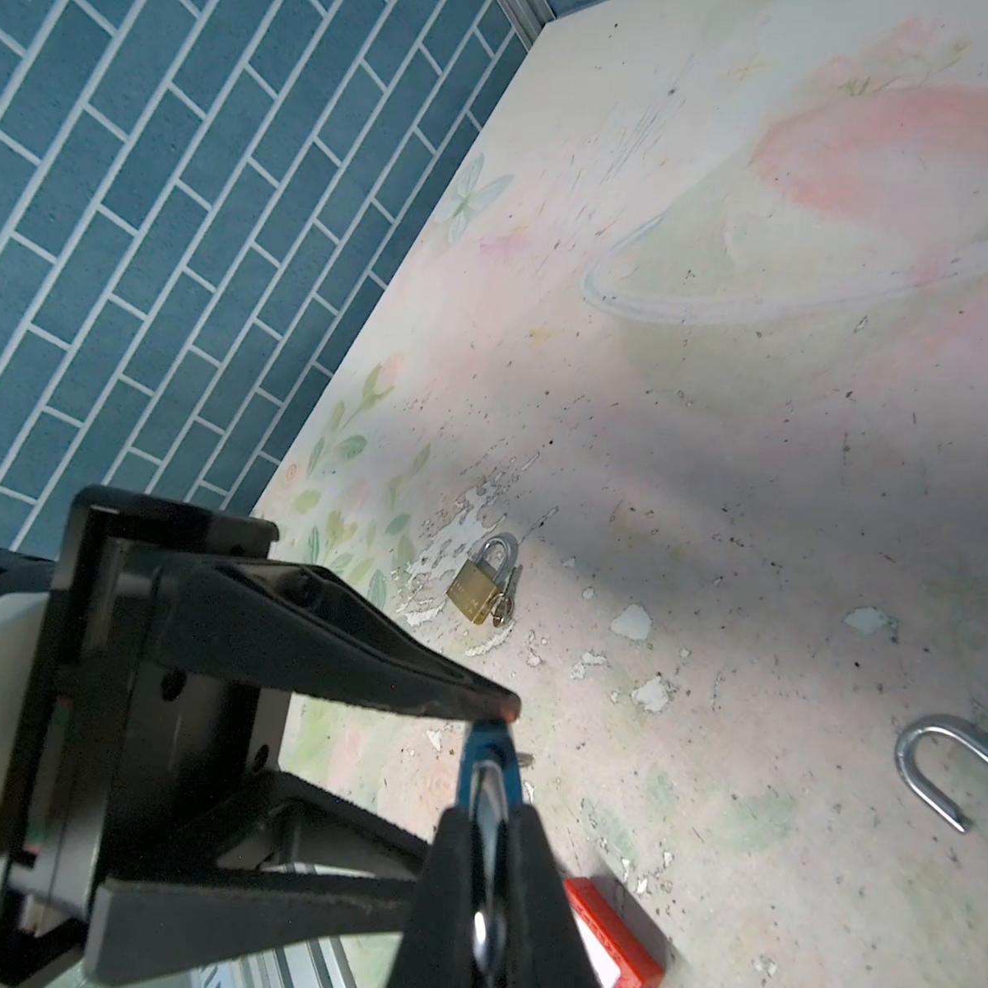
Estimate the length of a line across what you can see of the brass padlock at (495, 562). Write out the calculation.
True span ≈ 5.5 cm
Edges: (462, 611), (513, 536)
Span in the image = √((513 − 462)² + (611 − 536)²) = 91 px
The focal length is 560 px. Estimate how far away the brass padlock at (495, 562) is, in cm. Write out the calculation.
Distance = focal length × true span ÷ span in the image = 560 × 5.5 ÷ 91 = 33.8 cm
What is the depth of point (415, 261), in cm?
61.7
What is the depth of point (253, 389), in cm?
66.8
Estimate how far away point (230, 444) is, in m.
0.678
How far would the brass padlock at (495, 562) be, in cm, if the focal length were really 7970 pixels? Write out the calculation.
Distance = focal length × true span ÷ span in the image = 7970 × 5.5 ÷ 91 = 481.7 cm
